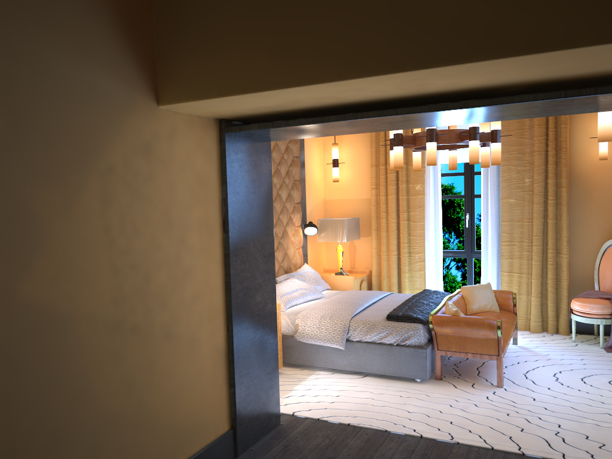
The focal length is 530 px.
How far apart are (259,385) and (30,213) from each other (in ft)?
6.84

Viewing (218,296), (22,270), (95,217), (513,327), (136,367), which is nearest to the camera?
(22,270)

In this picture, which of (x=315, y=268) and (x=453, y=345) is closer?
(x=453, y=345)

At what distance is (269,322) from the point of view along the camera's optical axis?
384 centimetres

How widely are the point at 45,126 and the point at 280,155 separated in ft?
13.8

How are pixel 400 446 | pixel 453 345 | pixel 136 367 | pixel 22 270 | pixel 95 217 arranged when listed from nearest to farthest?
pixel 22 270, pixel 95 217, pixel 136 367, pixel 400 446, pixel 453 345

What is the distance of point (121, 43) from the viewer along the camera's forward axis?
8.57ft

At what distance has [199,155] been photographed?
10.4ft

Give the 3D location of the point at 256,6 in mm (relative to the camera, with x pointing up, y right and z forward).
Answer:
(1123, -239, 2539)

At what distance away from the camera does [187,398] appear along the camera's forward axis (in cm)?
308

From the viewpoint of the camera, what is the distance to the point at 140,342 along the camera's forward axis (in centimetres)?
274

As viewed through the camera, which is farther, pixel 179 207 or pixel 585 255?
pixel 585 255

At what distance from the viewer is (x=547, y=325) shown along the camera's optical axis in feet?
20.9

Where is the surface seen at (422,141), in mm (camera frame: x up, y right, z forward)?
(905, 1066, 4858)

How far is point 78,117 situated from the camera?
2383mm

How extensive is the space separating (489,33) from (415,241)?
16.5 feet

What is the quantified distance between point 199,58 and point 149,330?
56.5 inches

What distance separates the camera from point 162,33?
2.80 m

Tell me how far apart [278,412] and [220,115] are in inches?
86.8

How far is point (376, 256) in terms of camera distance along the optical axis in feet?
23.7

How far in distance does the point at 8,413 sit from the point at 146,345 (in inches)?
30.6

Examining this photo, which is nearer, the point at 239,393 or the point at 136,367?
the point at 136,367

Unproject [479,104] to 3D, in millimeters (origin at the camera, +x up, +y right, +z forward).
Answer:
(678, 864, 2646)
